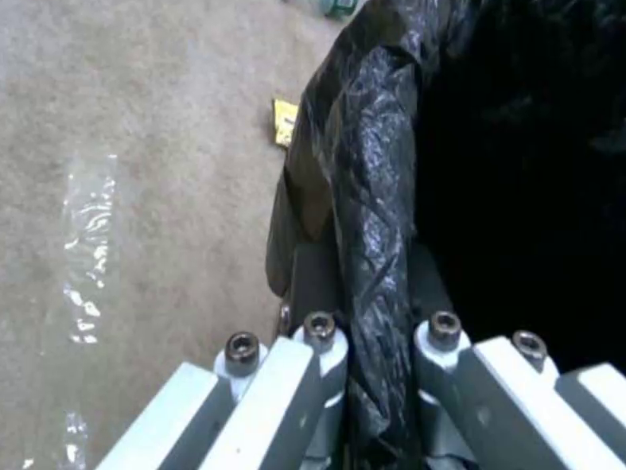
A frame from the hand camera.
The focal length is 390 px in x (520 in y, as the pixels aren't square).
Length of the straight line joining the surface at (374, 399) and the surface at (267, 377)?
Approx. 2.5 centimetres.

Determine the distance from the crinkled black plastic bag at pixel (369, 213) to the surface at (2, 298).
Approx. 37.9 centimetres.

